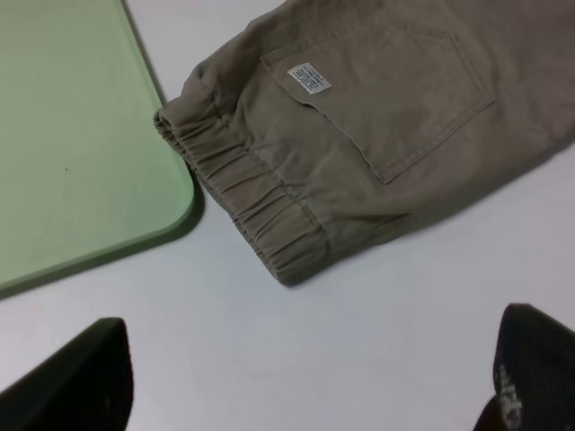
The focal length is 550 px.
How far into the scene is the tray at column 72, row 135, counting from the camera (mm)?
roughly 438 millimeters

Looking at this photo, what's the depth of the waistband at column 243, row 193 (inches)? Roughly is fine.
roughly 15 inches

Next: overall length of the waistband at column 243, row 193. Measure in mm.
roughly 163 millimeters

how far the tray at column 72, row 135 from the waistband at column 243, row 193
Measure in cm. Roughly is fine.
roughly 16 centimeters

